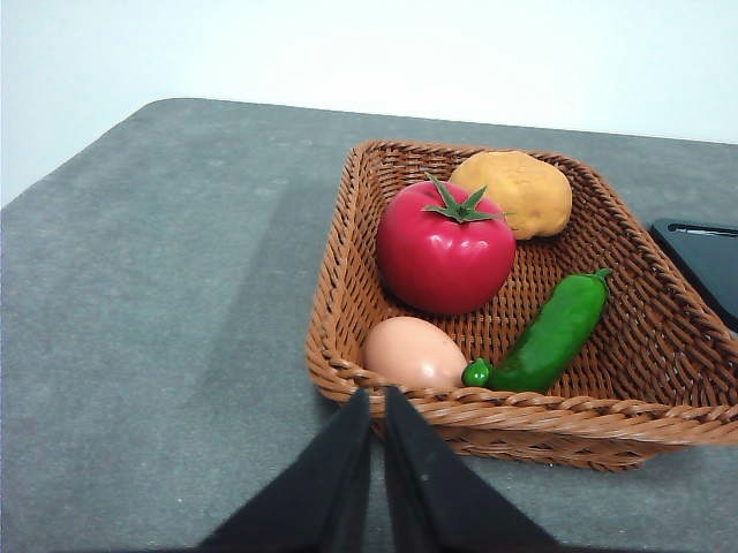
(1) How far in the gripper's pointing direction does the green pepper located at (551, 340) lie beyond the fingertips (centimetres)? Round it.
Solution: 14 centimetres
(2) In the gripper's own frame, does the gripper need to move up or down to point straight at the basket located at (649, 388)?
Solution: Down
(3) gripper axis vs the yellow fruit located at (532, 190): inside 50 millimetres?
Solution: No
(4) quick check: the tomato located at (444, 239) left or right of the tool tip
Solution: Right
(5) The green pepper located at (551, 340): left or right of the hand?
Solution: Right
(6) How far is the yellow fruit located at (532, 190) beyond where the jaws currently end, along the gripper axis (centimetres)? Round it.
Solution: 27 centimetres
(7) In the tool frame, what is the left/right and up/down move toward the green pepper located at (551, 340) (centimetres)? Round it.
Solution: 9 centimetres to the right and 5 centimetres down
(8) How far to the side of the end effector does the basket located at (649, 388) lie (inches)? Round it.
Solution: 5 inches to the right
